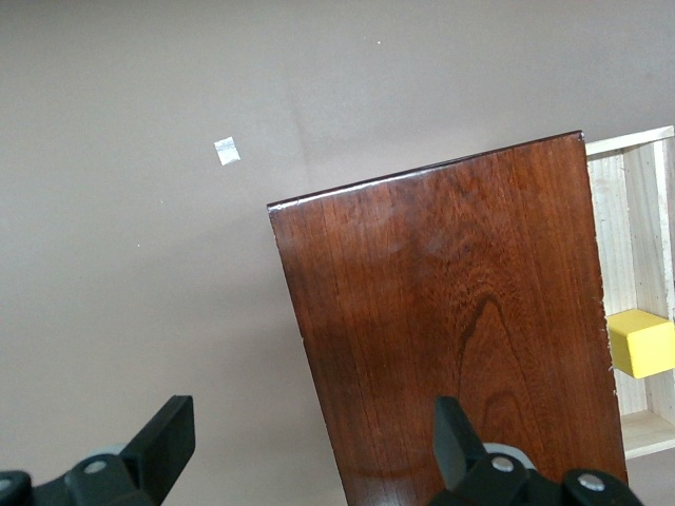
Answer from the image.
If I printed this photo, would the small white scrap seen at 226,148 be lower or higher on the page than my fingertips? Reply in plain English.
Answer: The small white scrap seen at 226,148 is higher in the photo.
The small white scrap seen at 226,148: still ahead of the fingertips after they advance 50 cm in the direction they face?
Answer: no
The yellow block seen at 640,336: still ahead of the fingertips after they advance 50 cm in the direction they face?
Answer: no
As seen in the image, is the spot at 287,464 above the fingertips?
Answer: No.
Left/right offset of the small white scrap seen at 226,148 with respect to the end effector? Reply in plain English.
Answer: Measured sideways from the fingers, the position of the small white scrap seen at 226,148 is 133 mm left.
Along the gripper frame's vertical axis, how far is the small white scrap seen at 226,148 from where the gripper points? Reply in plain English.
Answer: For the arm to point straight at the small white scrap seen at 226,148, its up/down shift in the end effector's frame is 168 mm up.
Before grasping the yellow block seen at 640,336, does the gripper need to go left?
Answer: no
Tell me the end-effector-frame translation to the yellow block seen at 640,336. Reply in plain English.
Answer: In the gripper's own frame, the offset from the fingertips to the yellow block seen at 640,336 is 304 mm right, 36 mm down and 231 mm forward.
